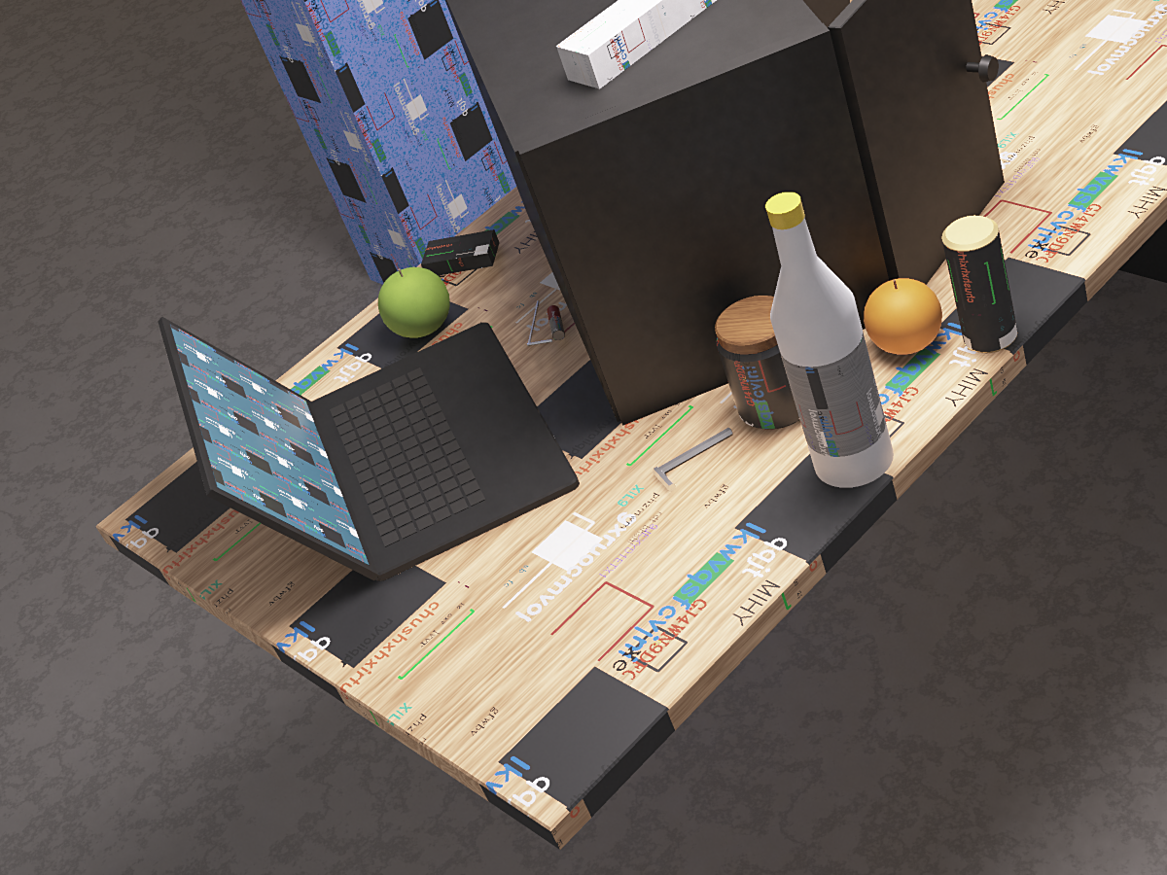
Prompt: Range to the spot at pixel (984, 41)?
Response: 2.20 m

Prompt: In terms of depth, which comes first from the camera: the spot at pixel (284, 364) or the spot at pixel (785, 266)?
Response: the spot at pixel (785, 266)

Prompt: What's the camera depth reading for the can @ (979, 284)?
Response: 1.71 m

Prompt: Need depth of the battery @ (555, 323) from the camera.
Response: 2.00 m

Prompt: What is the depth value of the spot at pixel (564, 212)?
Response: 1.69 m

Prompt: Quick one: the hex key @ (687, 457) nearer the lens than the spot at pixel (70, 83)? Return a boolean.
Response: true

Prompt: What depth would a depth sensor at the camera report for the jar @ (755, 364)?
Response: 1.72 m

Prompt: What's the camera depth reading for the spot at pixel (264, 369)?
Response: 3.34 m

